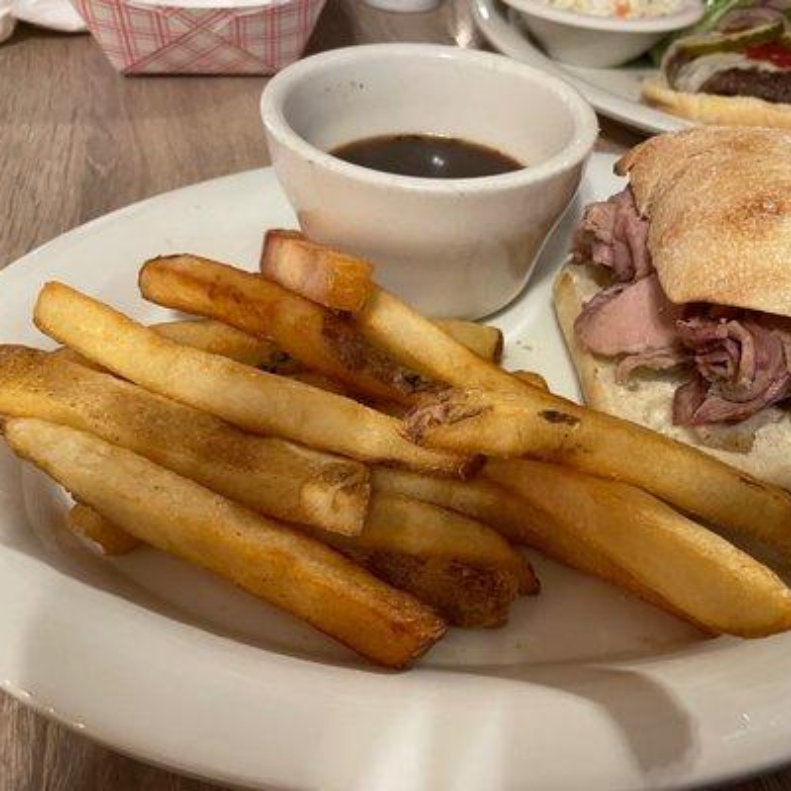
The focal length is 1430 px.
the small white bowl at [428, 214] width, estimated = 10 centimetres.
distance from the small white bowl at [428, 214] to the sliced roast beef at [716, 337] = 9 centimetres.
the pile of french fries at [372, 461] depth (from camera) = 33 centimetres.
